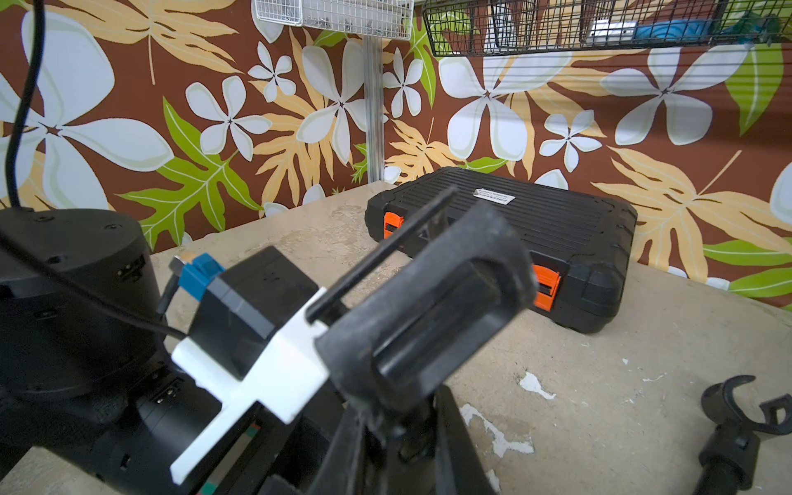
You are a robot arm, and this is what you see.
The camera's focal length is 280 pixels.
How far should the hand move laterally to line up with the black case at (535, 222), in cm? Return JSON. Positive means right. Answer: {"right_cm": 19.5}
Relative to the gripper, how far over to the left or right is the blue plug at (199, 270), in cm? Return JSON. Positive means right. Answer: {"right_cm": -7.0}
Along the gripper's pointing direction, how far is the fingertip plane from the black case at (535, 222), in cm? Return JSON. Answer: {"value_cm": 30.4}
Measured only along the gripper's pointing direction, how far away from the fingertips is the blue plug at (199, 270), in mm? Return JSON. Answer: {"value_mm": 21}
